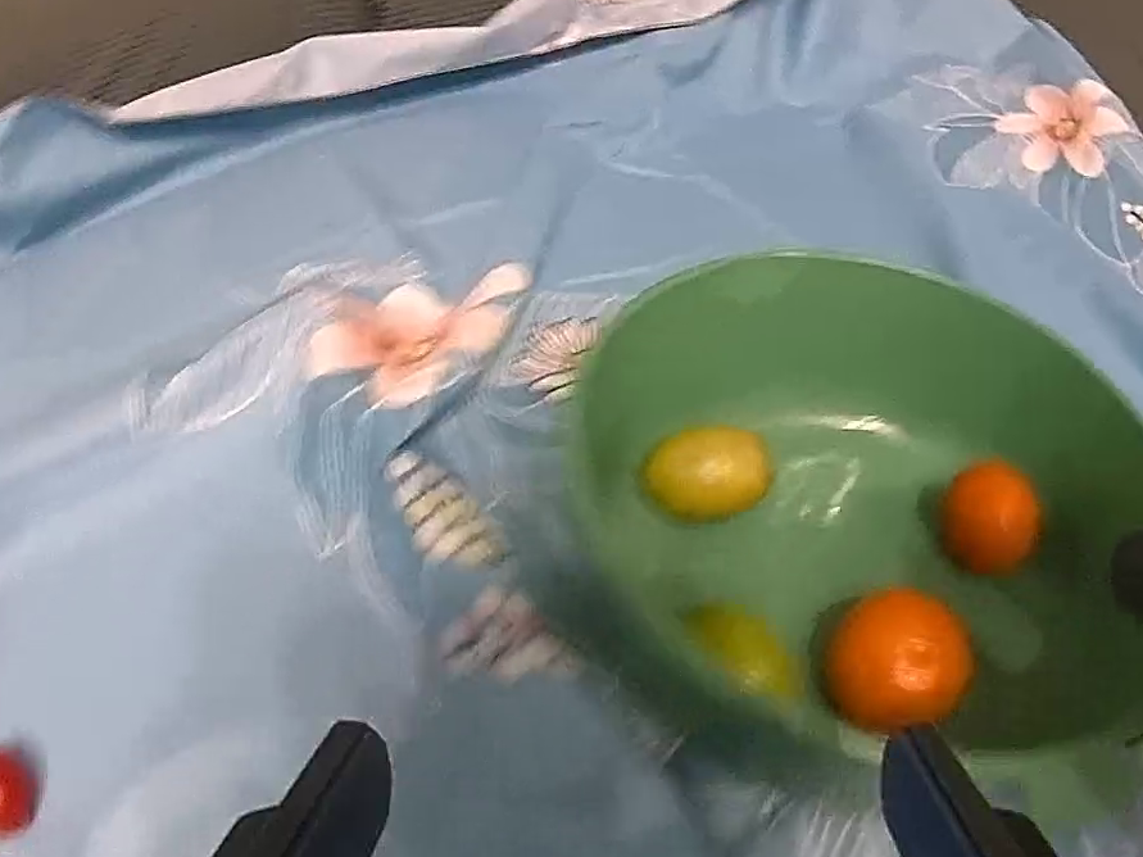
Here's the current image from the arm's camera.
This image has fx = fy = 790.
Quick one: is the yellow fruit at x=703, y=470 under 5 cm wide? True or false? True.
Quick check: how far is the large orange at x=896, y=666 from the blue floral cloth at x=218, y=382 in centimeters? ~27.2 cm.
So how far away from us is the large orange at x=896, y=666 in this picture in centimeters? ~21.9 cm.
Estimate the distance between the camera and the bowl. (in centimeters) ~30.6 cm.
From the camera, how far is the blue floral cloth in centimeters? ~28.1 cm.
